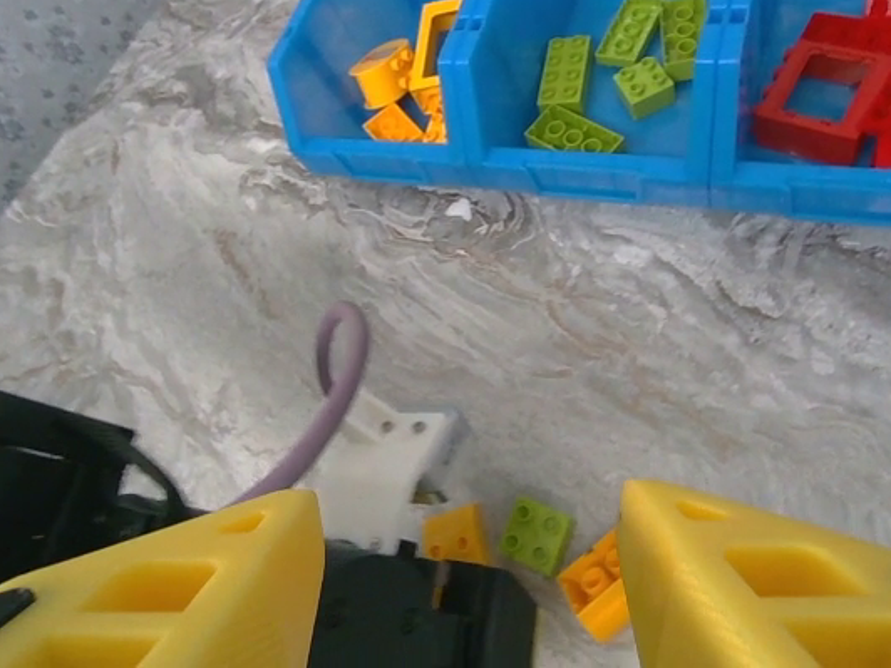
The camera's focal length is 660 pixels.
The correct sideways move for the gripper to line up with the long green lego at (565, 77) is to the right.
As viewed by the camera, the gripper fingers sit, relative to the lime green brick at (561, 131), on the left.
